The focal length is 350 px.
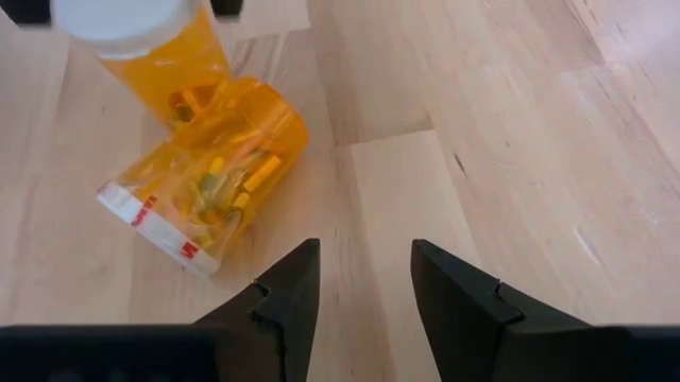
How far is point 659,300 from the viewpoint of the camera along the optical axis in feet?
0.387

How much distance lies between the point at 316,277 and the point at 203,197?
4.8 centimetres

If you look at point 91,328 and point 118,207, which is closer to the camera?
point 91,328

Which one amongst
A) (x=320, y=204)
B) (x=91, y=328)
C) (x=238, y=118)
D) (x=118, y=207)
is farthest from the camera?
(x=320, y=204)

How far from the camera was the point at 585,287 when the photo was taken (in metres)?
0.121

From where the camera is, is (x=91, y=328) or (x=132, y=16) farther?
(x=132, y=16)

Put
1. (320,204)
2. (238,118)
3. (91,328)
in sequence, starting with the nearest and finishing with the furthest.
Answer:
(91,328) → (238,118) → (320,204)

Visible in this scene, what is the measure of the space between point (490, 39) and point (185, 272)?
181 millimetres

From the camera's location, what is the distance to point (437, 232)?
13.3cm

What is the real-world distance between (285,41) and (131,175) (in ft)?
0.372

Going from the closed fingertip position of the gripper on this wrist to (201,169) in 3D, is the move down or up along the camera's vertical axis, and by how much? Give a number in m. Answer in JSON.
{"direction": "up", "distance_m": 0.027}

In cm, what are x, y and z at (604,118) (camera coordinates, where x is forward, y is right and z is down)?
(15.0, 11.8, -3.4)

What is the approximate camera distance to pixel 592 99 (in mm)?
154

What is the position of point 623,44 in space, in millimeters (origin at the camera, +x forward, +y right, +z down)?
(166, 141, -74)

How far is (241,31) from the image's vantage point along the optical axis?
7.35 inches

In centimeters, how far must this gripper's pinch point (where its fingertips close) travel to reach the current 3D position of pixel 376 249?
2.3

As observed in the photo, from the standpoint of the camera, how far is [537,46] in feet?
0.557

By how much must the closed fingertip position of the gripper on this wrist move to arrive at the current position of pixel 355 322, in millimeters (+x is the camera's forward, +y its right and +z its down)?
(12, -4, 27)

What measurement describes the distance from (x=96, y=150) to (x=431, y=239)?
0.158 m

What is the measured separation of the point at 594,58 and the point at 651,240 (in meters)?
0.091

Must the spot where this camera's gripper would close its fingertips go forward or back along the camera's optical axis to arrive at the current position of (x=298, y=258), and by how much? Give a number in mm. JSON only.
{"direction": "back", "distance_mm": 22}

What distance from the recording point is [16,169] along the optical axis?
0.158 m

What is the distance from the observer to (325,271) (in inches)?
5.11

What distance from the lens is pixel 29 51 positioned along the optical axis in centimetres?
19.1

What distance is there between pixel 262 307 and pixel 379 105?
4.75 inches

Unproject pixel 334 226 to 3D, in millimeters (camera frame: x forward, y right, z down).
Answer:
(137, -1, 13)

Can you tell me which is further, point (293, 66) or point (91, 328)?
point (293, 66)
